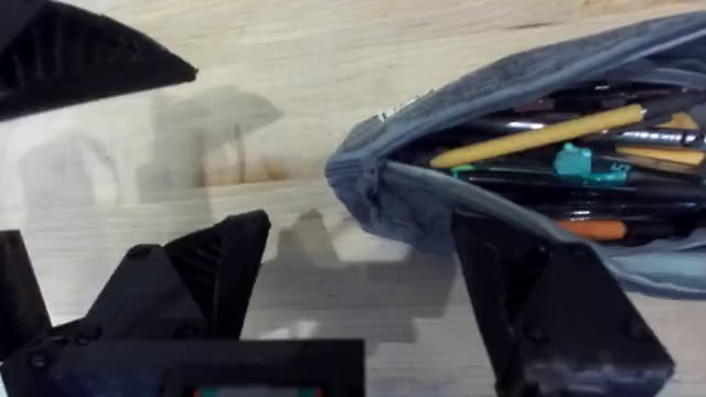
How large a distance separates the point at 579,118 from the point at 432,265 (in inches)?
4.87

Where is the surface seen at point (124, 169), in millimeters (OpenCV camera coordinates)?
(-185, -19, 319)

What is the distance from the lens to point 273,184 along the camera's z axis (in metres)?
0.294

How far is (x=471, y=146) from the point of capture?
0.233 m

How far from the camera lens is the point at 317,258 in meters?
0.283

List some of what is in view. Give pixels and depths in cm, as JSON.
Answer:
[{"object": "yellow pen", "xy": [541, 139], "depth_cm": 22.2}, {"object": "bag", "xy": [441, 189], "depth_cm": 20.3}]

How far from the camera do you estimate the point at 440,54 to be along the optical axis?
0.280 m

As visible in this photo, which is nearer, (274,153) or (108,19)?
(108,19)

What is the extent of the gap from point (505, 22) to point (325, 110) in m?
0.137

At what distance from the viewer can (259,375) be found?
0.095m

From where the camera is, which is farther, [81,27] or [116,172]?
[116,172]

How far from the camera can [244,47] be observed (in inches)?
12.14

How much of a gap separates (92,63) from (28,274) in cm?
10.0

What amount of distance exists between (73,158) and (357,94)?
239 millimetres

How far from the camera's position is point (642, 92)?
21.8cm

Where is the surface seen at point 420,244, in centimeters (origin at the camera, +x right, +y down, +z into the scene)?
(3.7, 3.0, 23.5)

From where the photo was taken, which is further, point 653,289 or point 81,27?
point 653,289

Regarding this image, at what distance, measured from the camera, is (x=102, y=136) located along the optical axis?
0.325 meters
